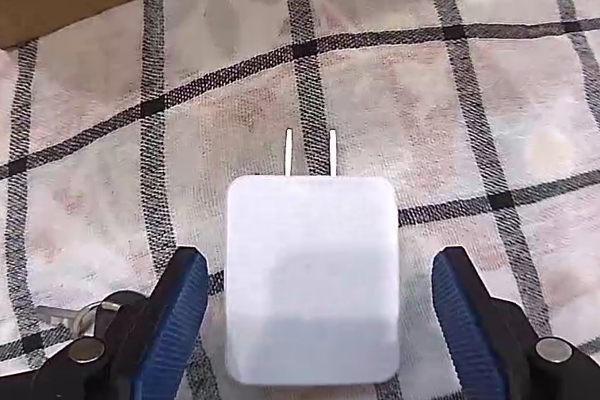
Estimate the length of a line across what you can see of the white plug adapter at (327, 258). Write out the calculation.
Actual size ≈ 4.3 cm
Endpoints: (226, 258), (398, 258)
Size in pixels = 398 − 226 = 172 px
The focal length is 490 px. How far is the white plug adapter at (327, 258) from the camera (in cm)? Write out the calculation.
Depth = focal length × actual size / size in pixels = 490 × 4.3 / 172 = 12.2 cm
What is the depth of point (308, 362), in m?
0.110
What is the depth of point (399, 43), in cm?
16.0
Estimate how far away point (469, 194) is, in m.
0.147
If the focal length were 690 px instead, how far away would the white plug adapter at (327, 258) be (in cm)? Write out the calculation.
Depth = focal length × actual size / size in pixels = 690 × 4.3 / 172 = 17.2 cm
